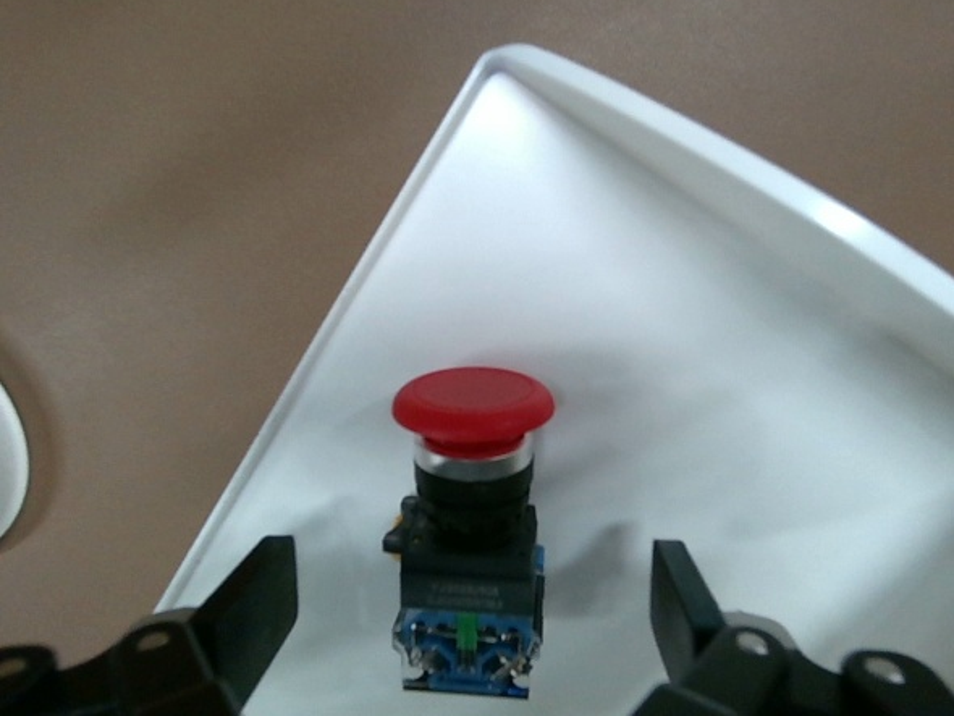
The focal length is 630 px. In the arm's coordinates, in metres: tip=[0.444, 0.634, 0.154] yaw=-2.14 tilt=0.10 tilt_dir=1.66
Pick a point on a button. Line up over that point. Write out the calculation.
Button: at (471, 506)
Going straight down, the gripper lands at: (480, 558)
Gap right in the image ≈ 0.000 m
Gap up in the image ≈ 0.020 m
Image right, in the arm's axes = (cos(yaw), sin(yaw)) = (cos(-2.14), sin(-2.14)) = (-0.539, -0.842)
Image up, in the arm's axes = (-sin(yaw), cos(yaw)) = (0.842, -0.539)
Move = gap right · image right + gap up · image up = 0.000 · (-0.539, -0.842) + 0.020 · (0.842, -0.539) = (0.017, -0.011) m
New position = tip + move = (0.444, 0.634) + (0.017, -0.011) = (0.461, 0.623) m
Length of the move = √(0.017² + (-0.011)²) = 0.02025 m
Lined up already (within 0.02 m)? 0.02025 ≥ 0.02, so no
